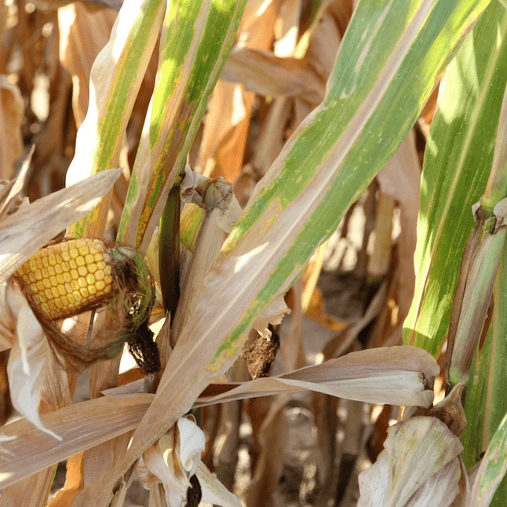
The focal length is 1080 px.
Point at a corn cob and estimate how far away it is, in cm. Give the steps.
Position in the image: (89, 289)
Edge pixels: (33, 255), (158, 355)
Span in pixels = sqrt((158 - 33)^2 + (355 - 255)^2) = 160 px
Physical span: about 10.7 cm
Distance = focal length * physical span / span in pixels = 1080 * 10.7 / 160 = 72.2 cm
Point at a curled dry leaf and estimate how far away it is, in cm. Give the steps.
Position in the image: (348, 379)
Edge pixels: (202, 393), (438, 370)
Span in pixels = sqrt((438 - 202)^2 + (393 - 370)^2) = 237 px
Physical span: about 17.4 cm
Distance = focal length * physical span / span in pixels = 1080 * 17.4 / 237 = 79.3 cm
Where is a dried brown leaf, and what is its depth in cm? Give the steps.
Position in the image: (274, 74)
Edge pixels: (226, 62), (324, 88)
Span in pixels = sqrt((324 - 226)^2 + (88 - 62)^2) = 101 px
Physical span: about 11.2 cm
Distance = focal length * physical span / span in pixels = 1080 * 11.2 / 101 = 119.8 cm
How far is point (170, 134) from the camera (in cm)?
79.8
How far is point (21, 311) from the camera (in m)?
0.682
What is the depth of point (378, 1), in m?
0.716
